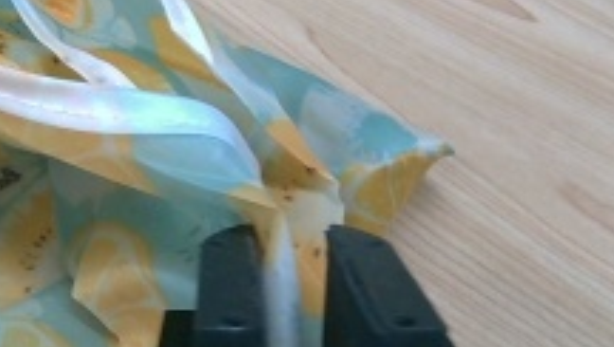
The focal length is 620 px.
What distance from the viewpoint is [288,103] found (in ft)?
0.524

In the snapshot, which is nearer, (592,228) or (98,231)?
(98,231)

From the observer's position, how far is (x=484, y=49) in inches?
8.14

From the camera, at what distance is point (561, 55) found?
209 millimetres

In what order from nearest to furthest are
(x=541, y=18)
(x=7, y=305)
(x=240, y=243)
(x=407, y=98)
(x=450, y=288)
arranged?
(x=240, y=243) → (x=7, y=305) → (x=450, y=288) → (x=407, y=98) → (x=541, y=18)

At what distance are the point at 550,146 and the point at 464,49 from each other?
41mm

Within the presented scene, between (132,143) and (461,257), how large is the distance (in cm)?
9.6

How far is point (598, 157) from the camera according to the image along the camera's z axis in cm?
19.0

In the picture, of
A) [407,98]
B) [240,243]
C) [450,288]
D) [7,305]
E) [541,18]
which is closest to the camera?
[240,243]

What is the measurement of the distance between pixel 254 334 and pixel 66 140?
0.201 ft

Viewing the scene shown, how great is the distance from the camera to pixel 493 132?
191 millimetres

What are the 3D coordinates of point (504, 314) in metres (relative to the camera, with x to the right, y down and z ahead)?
(0.050, 0.036, 0.161)

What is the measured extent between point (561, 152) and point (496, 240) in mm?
37

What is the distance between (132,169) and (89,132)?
0.42 inches

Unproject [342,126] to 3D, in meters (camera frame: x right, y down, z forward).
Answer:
(0.008, -0.011, 0.156)

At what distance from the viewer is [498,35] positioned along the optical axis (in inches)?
8.28

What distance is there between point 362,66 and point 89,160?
10.5cm

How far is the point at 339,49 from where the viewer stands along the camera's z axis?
0.200 metres

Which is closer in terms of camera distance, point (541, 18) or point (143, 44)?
point (143, 44)

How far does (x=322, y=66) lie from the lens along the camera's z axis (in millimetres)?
196

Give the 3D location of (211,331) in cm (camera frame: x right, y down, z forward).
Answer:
(-1.2, 2.0, 7.5)

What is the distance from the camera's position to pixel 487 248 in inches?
6.71

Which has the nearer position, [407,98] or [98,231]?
[98,231]
